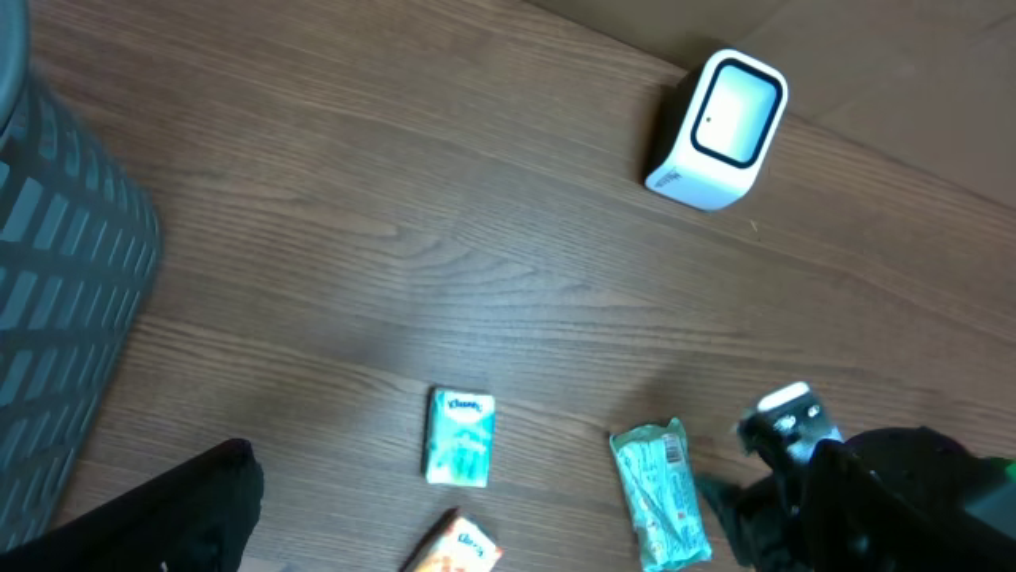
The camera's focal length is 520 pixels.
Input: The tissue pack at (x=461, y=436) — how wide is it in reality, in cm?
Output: I'd put it at 5.7 centimeters.
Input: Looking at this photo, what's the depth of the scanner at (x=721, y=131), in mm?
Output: It's 462 millimeters away.
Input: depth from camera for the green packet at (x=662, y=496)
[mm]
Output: It's 454 millimeters away.
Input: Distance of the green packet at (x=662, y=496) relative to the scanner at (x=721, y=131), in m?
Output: Roughly 0.330 meters in a straight line.
